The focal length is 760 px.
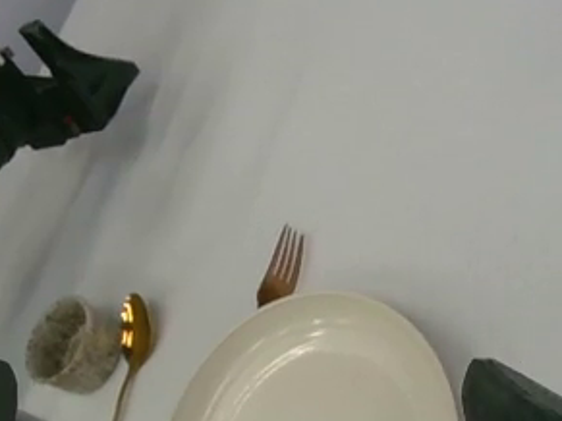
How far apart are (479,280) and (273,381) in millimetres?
139

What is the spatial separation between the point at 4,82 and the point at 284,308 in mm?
303

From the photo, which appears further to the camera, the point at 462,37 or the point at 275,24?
the point at 275,24

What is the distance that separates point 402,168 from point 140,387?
24.3 centimetres

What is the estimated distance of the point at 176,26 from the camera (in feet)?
2.472

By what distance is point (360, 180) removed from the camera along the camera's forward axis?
1.669ft

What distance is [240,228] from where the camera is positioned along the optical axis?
1.830ft

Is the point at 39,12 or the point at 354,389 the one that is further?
the point at 39,12

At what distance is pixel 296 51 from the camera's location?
619mm

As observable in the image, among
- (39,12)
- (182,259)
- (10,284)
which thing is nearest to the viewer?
(182,259)

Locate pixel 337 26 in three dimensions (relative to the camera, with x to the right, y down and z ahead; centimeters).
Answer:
(4.3, -14.3, 60.1)

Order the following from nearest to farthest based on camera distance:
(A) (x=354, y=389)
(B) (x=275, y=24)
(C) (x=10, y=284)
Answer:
(A) (x=354, y=389) → (B) (x=275, y=24) → (C) (x=10, y=284)

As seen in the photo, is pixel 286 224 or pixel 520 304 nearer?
pixel 520 304

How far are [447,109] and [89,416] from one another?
33.9 centimetres

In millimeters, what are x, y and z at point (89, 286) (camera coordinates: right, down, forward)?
(-163, 65, 636)

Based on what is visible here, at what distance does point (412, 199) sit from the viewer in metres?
0.475

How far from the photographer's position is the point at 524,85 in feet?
1.527

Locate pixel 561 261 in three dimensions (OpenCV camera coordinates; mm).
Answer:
(146, 27, 398)

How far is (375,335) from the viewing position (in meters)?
0.426

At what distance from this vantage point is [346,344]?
1.448ft

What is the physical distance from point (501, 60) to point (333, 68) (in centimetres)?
13.7

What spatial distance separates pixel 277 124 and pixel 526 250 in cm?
23.8

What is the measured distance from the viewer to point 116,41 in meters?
0.816
